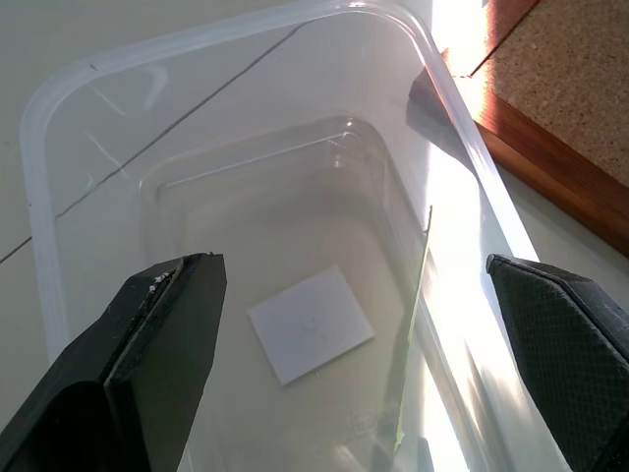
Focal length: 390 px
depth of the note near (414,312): 16.0 centimetres.
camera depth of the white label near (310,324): 15.8 centimetres.
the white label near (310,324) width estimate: 4.3 centimetres.
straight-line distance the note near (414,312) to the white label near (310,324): 4.3 centimetres.
